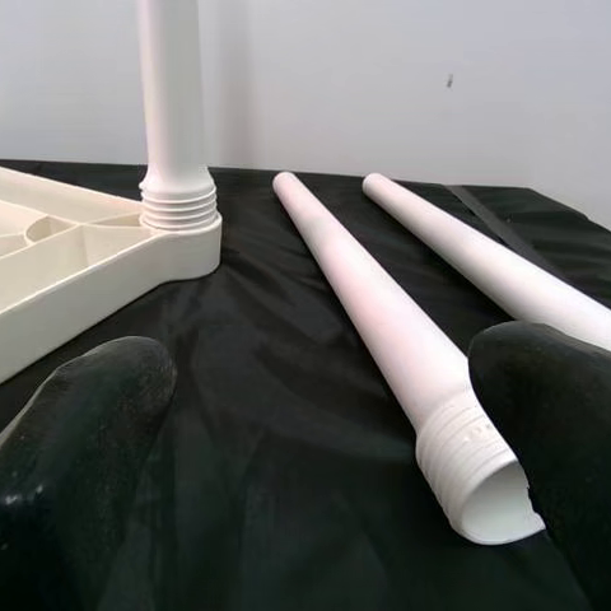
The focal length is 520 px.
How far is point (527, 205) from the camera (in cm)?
57.0
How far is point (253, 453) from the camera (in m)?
0.215
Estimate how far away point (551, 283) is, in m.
0.295
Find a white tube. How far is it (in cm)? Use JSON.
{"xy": [448, 427], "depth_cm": 17.8}
